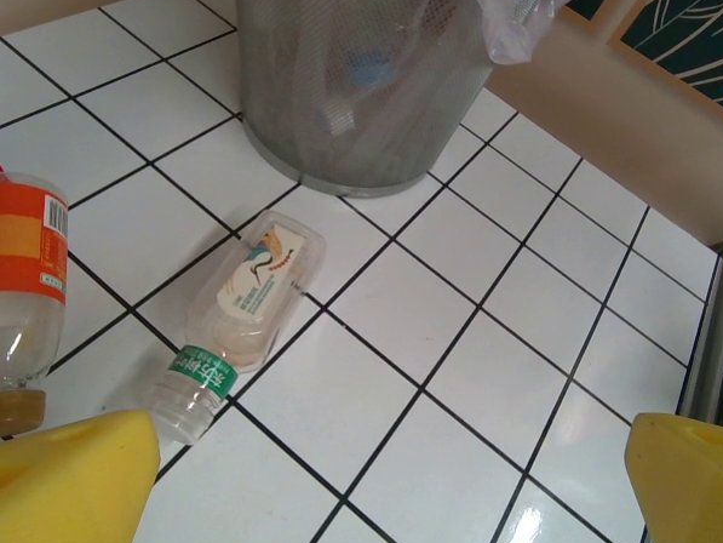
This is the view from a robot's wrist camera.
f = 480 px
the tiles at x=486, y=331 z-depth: 420 millimetres
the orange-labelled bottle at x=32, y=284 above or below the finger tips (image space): above
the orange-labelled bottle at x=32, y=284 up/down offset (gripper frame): 66 millimetres down
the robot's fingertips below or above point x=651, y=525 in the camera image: above
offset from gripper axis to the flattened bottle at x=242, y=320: 92 millimetres left / 96 millimetres down
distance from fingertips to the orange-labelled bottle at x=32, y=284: 285 millimetres
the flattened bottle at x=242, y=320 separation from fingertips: 228 millimetres
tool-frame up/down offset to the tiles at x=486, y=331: 170 millimetres down
